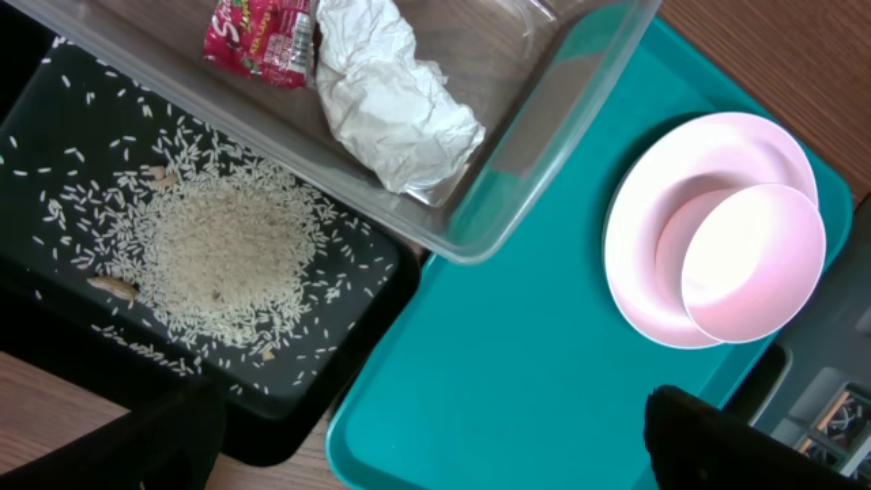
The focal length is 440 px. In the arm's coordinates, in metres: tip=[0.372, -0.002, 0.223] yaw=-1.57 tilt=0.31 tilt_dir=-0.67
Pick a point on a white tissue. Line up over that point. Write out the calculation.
White tissue: at (413, 134)
Going straight down, the gripper lands at: (374, 226)
Offset right in the image ≈ 0.021 m
Offset up in the image ≈ 0.062 m
Image right, in the arm's axes = (cos(yaw), sin(yaw)) = (cos(-1.57), sin(-1.57)) = (0.001, -1.000)
Image up, in the arm's axes = (-sin(yaw), cos(yaw)) = (1.000, 0.001)
Move = offset right · image right + offset up · image up = 0.021 · (0.001, -1.000) + 0.062 · (1.000, 0.001) = (0.062, -0.021) m
Target = tip + move = (0.372, -0.002) + (0.062, -0.021) = (0.434, -0.023) m
Distance to move = √(0.062² + (-0.021)²) = 0.065 m
Lined up before the move (within 0.02 m)? 0.065 ≥ 0.02, so no
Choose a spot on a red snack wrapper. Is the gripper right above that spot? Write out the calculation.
Red snack wrapper: at (259, 36)
Going straight down, the gripper lands at: (374, 226)
Offset right in the image ≈ -0.066 m
Offset up in the image ≈ 0.117 m
Image right, in the arm's axes = (cos(yaw), sin(yaw)) = (cos(-1.57), sin(-1.57)) = (0.001, -1.000)
Image up, in the arm's axes = (-sin(yaw), cos(yaw)) = (1.000, 0.001)
Move = offset right · image right + offset up · image up = -0.066 · (0.001, -1.000) + 0.117 · (1.000, 0.001) = (0.117, 0.066) m
Target = tip + move = (0.372, -0.002) + (0.117, 0.066) = (0.489, 0.064) m
Distance to move = √(0.117² + 0.066²) = 0.134 m
Lined up (within 0.02 m)? 0.134 ≥ 0.02, so no
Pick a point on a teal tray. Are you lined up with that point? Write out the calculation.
Teal tray: at (512, 373)
Going straight down, the gripper lands at: (374, 226)
Offset right in the image ≈ 0.109 m
Offset up in the image ≈ -0.124 m
Image right, in the arm's axes = (cos(yaw), sin(yaw)) = (cos(-1.57), sin(-1.57)) = (0.001, -1.000)
Image up, in the arm's axes = (-sin(yaw), cos(yaw)) = (1.000, 0.001)
Move = offset right · image right + offset up · image up = 0.109 · (0.001, -1.000) + (-0.124) · (1.000, 0.001) = (-0.124, -0.109) m
Target = tip + move = (0.372, -0.002) + (-0.124, -0.109) = (0.248, -0.111) m
Distance to move = √((-0.124)² + (-0.109)²) = 0.165 m
Lined up (within 0.02 m)? 0.165 ≥ 0.02, so no
